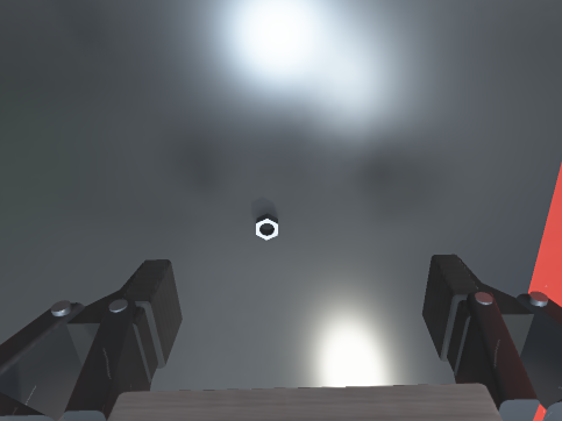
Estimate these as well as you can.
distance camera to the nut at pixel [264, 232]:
0.179m.
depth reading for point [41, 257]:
0.188m.
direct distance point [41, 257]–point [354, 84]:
0.157m.
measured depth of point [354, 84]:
0.149m.
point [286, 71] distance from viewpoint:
0.147m.
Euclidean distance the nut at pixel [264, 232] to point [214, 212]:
0.024m.
